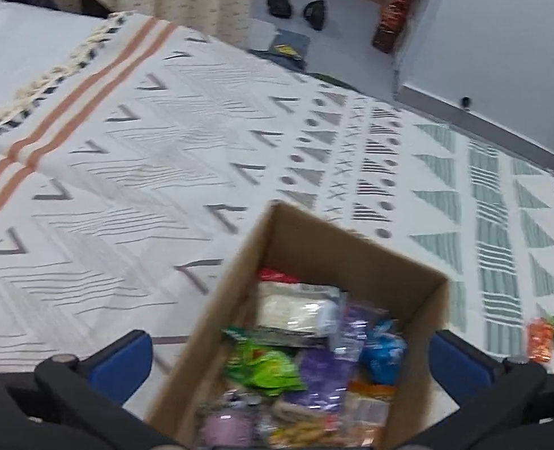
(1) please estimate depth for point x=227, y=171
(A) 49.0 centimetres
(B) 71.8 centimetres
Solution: A
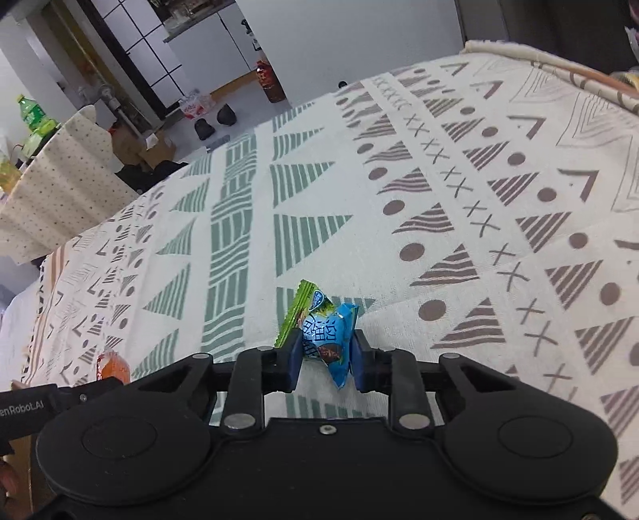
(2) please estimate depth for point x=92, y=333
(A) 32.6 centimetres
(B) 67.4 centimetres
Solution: A
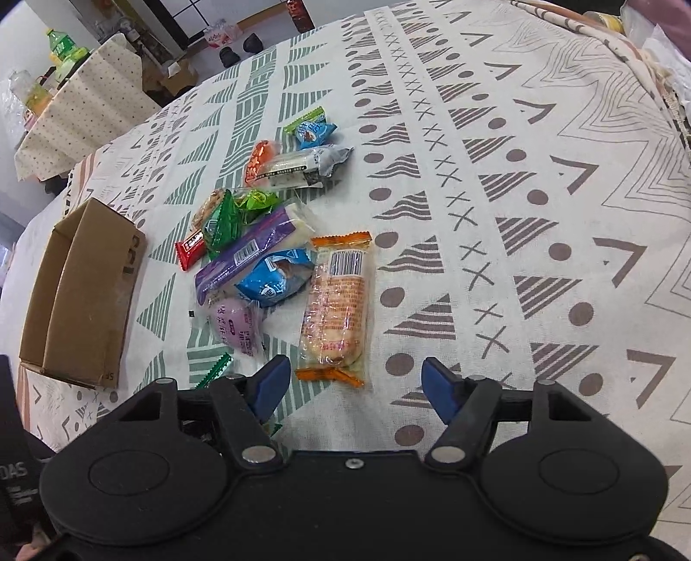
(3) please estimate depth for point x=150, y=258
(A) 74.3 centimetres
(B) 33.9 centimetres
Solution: B
